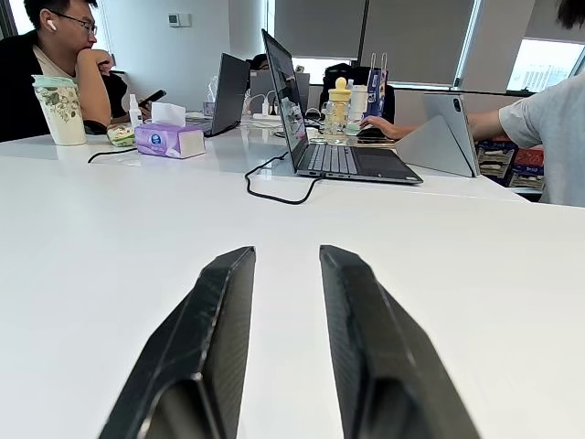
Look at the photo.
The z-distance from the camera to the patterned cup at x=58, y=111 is 64 cm.
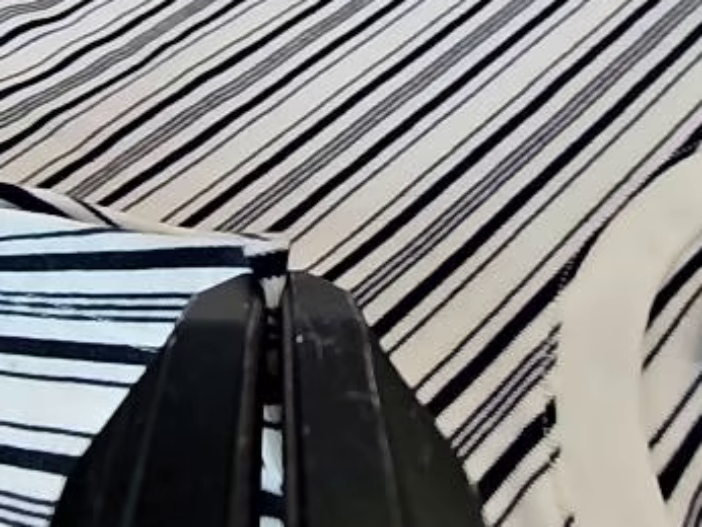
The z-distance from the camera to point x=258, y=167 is 18 cm.
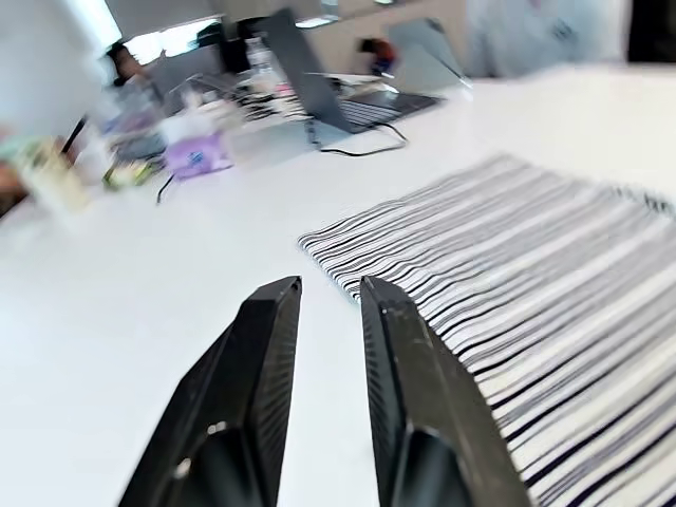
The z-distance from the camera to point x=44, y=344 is 31 cm.
